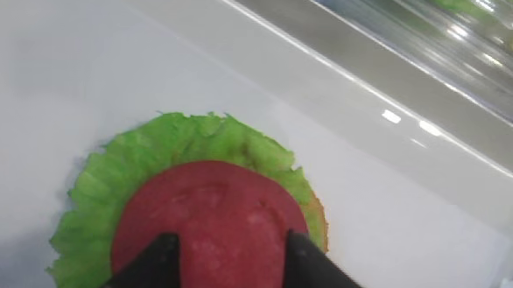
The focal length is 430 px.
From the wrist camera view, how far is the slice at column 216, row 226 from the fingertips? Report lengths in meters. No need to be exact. It's 0.04 meters.
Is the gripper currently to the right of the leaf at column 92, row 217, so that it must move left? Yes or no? Yes
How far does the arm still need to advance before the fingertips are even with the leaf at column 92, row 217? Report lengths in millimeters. It's 60 millimeters.
